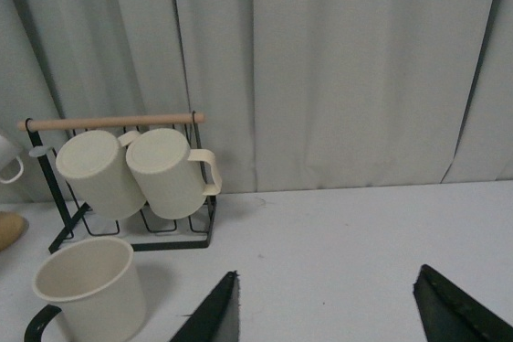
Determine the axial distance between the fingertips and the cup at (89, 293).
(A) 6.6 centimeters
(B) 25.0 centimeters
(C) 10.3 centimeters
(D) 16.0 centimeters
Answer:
D
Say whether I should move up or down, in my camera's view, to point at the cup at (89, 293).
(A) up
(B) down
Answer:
B
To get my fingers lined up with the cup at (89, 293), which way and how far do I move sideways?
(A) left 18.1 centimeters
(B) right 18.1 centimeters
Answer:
A
